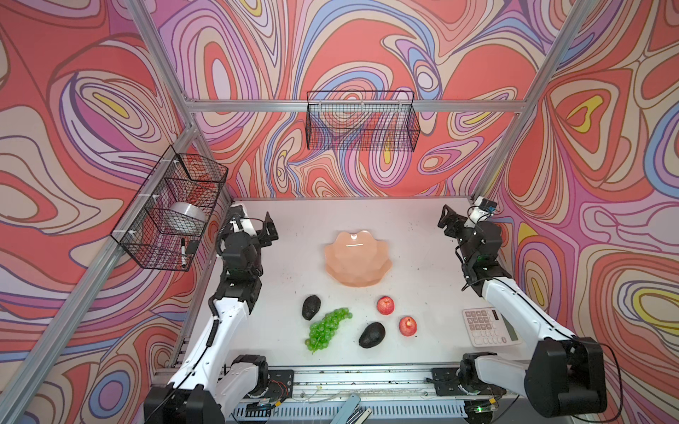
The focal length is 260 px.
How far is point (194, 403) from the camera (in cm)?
38.0
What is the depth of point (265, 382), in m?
0.681
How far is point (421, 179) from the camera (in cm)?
120.4
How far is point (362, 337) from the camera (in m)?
0.796
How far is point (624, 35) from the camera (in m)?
0.626
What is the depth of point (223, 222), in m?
1.196
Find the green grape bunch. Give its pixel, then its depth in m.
(321, 332), 0.798 m
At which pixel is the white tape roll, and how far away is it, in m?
(182, 217), 0.709 m
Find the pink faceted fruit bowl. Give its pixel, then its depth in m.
(359, 259), 1.005 m
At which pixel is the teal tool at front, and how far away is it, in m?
(350, 412), 0.677 m
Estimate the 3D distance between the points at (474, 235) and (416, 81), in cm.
58.5
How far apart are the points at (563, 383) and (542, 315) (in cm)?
11.3
